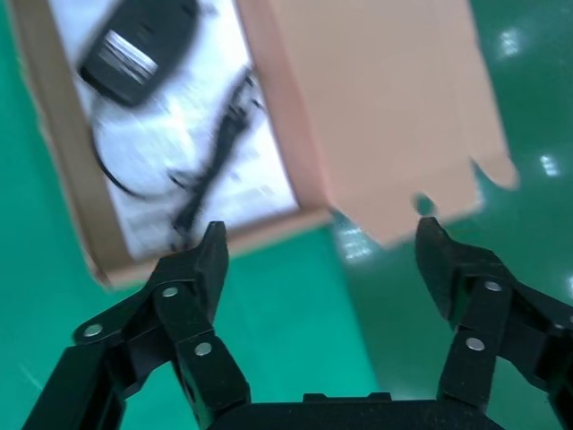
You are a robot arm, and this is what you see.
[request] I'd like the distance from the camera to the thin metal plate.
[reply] There isn't a thin metal plate in this view.
[request] Give the pixel coordinates of the mouse.
[reply] (141, 44)
